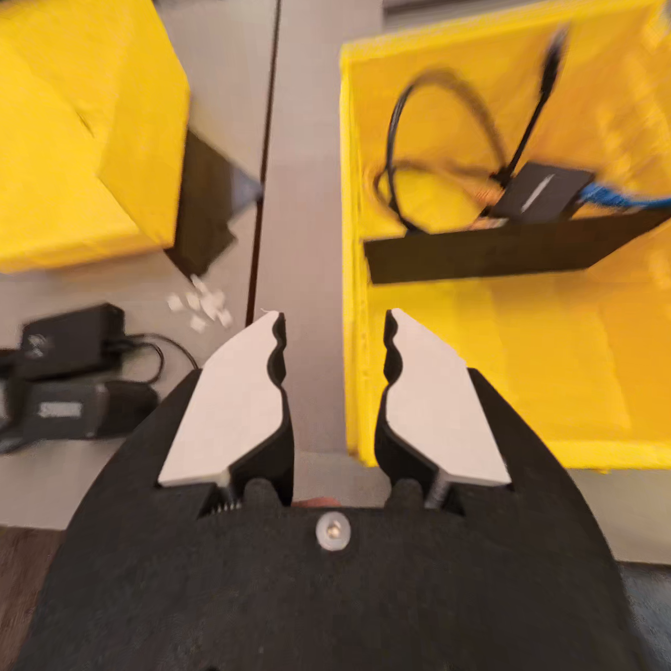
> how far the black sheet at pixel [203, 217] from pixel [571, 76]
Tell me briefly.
Somewhere around 36.8cm.
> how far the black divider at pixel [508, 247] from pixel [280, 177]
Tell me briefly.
Somewhere around 25.3cm.
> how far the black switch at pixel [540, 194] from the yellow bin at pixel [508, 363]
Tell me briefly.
Somewhere around 13.3cm.
